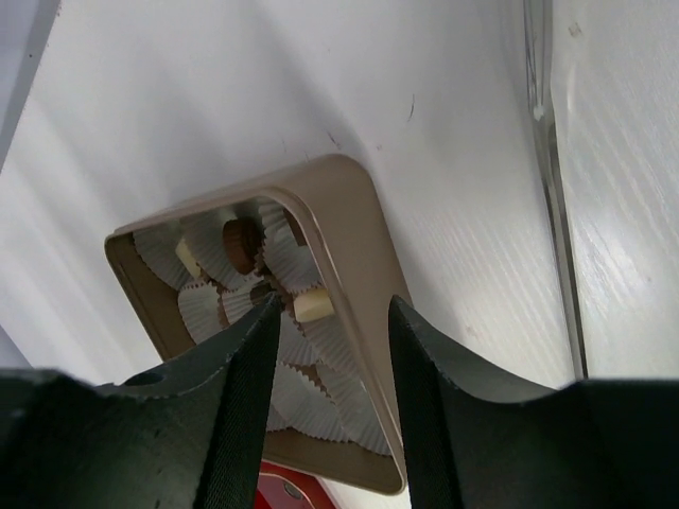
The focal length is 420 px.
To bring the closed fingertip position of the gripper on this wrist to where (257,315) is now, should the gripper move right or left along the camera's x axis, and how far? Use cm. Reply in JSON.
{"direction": "left", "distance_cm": 2.1}

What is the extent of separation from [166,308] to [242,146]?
14.3 centimetres

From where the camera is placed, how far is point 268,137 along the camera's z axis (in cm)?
23.6

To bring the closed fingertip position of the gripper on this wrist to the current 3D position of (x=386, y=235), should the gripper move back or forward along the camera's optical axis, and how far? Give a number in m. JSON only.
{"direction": "forward", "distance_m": 0.070}

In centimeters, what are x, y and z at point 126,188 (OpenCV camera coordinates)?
(-17.4, -5.4, 33.6)

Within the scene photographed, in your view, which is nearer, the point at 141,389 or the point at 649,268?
the point at 141,389

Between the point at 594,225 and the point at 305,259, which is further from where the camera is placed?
the point at 305,259

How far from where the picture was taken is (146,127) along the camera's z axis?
289 mm

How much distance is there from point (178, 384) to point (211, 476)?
0.017 m

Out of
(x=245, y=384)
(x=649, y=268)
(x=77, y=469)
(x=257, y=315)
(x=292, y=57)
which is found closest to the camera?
(x=77, y=469)

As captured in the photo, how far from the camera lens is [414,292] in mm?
231

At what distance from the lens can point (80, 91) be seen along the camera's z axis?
1.026 feet

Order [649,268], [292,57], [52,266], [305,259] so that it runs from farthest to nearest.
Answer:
1. [52,266]
2. [305,259]
3. [292,57]
4. [649,268]

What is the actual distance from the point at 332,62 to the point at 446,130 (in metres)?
0.064

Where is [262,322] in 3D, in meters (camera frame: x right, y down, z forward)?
(-0.021, 0.019, 0.114)

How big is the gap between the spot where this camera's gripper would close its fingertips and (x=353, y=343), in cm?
5.1

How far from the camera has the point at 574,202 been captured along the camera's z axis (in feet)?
0.554

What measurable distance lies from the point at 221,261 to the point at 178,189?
7.0 centimetres

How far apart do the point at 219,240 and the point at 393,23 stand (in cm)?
16.5

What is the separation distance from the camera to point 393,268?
22.1 cm

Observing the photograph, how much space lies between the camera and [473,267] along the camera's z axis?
0.206 meters

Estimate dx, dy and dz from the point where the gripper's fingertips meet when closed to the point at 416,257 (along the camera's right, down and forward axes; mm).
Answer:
(43, -16, 71)

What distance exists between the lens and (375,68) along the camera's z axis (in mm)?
188

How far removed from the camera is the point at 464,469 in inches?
2.42

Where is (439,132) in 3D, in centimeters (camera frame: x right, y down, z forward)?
(4.4, -5.5, 18.5)

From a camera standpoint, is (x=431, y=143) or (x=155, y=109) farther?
(x=155, y=109)

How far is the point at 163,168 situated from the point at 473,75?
22.4 centimetres
